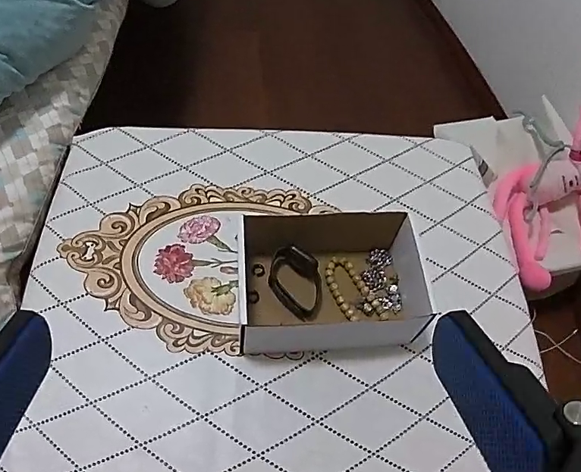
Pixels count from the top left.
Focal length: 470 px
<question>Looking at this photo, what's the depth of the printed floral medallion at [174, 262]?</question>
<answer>It's about 494 millimeters away.</answer>
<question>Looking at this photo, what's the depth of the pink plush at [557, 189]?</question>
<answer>It's about 892 millimeters away.</answer>
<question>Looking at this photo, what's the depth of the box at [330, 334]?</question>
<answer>It's about 418 millimeters away.</answer>
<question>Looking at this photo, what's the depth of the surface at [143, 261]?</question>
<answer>It's about 490 millimeters away.</answer>
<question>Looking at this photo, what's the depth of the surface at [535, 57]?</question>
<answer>It's about 1084 millimeters away.</answer>
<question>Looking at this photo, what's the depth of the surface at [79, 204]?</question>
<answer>It's about 519 millimeters away.</answer>
